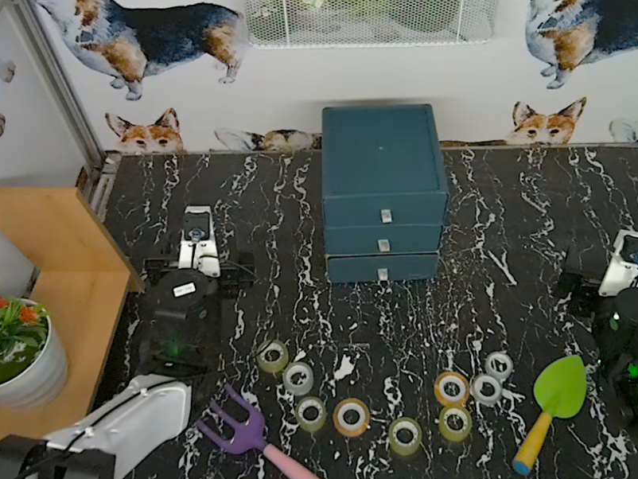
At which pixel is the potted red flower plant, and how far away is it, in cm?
(9, 354), 76.7 cm
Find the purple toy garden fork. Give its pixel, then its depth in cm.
(247, 435), 86.7 cm
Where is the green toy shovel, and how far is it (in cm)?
(560, 391), 91.4 cm
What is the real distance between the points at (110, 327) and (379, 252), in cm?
42.8
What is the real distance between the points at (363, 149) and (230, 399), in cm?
43.3
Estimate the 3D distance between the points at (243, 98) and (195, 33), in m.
0.156
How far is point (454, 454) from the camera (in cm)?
85.1
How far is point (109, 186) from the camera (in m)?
1.208
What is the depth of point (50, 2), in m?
1.003
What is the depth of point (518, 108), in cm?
121.6
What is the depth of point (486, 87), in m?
1.173
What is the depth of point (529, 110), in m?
1.223
